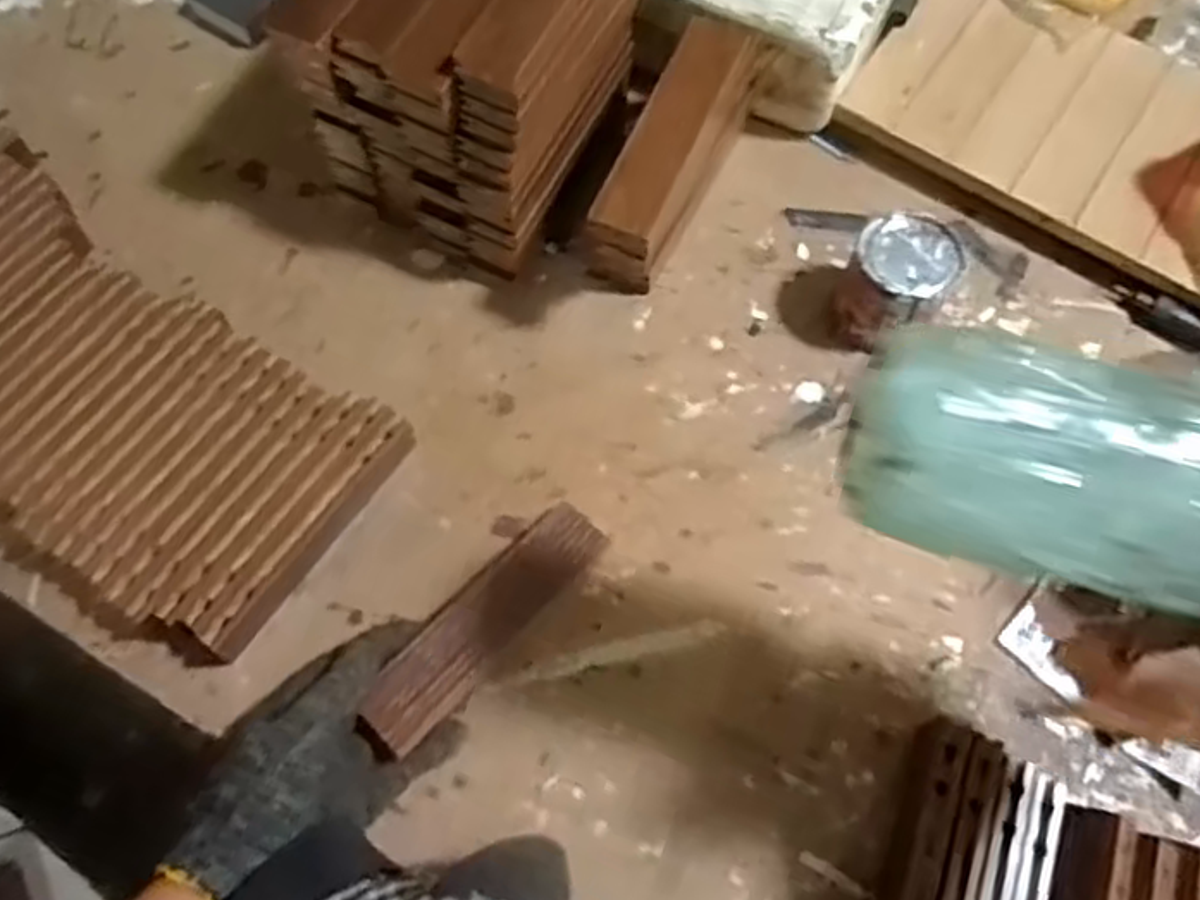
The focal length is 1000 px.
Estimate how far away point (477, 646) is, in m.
0.565
